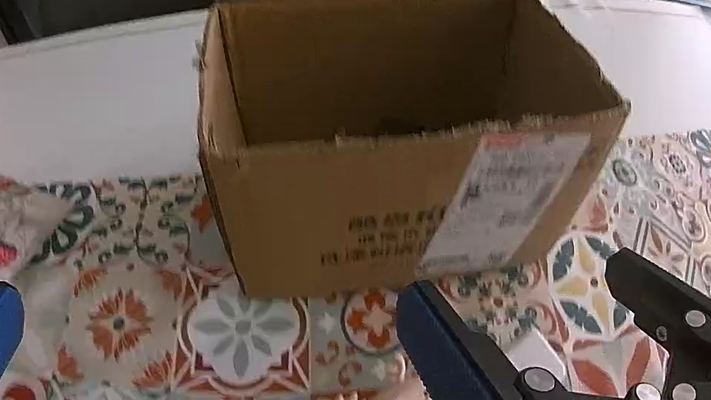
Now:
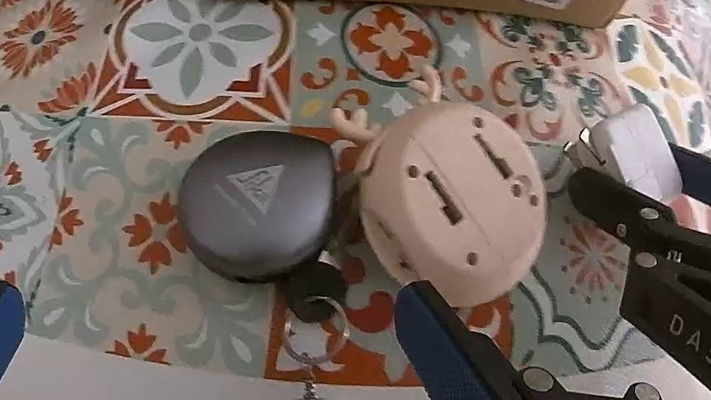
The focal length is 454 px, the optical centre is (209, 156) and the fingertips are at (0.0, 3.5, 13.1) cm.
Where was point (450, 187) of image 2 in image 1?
out of view
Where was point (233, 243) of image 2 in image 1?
out of view
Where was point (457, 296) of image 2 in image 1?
out of view
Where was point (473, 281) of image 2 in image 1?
out of view
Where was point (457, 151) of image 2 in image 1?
out of view
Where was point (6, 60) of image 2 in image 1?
[95, 341]
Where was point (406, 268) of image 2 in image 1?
out of view
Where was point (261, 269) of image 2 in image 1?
out of view
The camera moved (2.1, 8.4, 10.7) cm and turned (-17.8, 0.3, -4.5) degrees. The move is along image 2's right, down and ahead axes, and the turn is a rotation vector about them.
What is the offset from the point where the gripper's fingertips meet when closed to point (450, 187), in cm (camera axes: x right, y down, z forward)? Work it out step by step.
Match in image 1: out of view, so can't triangulate
Estimated depth ≈ 12.9 cm
Right of the camera ≈ 7.6 cm
Down from the camera ≈ 1.0 cm
Offset = (right, down, depth) − fingertips = (7.6, 1.0, 12.9) − (0.0, 3.5, 13.1) = (7.6, -2.5, -0.2) cm
Between the fingers? no
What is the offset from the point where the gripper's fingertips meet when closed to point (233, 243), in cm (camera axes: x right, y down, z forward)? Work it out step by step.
Match in image 1: out of view, so can't triangulate
Estimated depth ≈ 14.4 cm
Right of the camera = (x − centre x) × depth / focal length = (233 − 209) × 14.4 / 454 = 0.8 cm
Down from the camera = (y − centre y) × depth / focal length = (243 − 156) × 14.4 / 454 = 2.8 cm
Offset = (right, down, depth) − fingertips = (0.8, 2.8, 14.4) − (0.0, 3.5, 13.1) = (0.8, -0.7, 1.3) cm
Between the fingers? maybe
